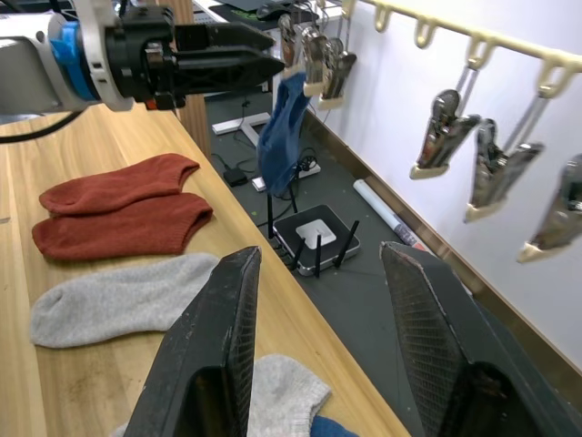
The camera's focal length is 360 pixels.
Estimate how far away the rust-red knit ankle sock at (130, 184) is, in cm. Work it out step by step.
True span: about 19.0 cm
Endpoints: (46, 207), (199, 166)
Apparent span = sqrt((199 - 46)^2 + (207 - 166)^2) = 158 px
Depth = focal length * true span / apparent span = 360 * 19.0 / 158 = 43.3 cm
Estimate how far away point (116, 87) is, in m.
0.24
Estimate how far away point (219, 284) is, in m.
0.08
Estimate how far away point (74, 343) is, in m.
0.31
